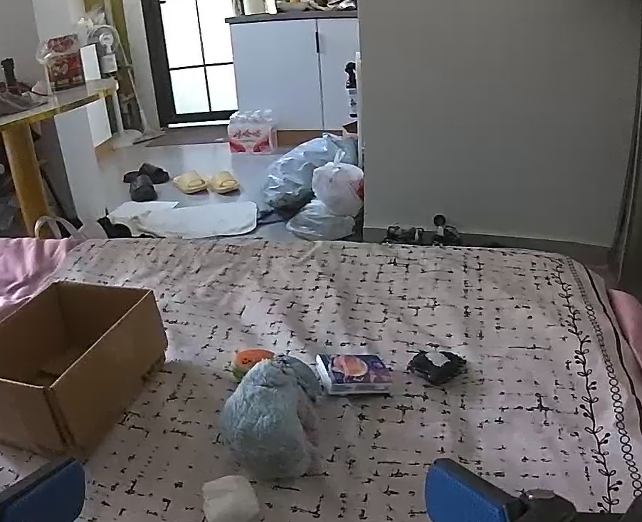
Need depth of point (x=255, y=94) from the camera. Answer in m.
About 2.82 m.
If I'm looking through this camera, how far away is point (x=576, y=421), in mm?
Depth: 477 mm.
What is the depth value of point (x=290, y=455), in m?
0.40 m or so.
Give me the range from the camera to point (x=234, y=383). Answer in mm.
Around 555 mm.
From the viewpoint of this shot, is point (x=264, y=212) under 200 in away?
Yes
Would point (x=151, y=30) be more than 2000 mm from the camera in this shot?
Yes
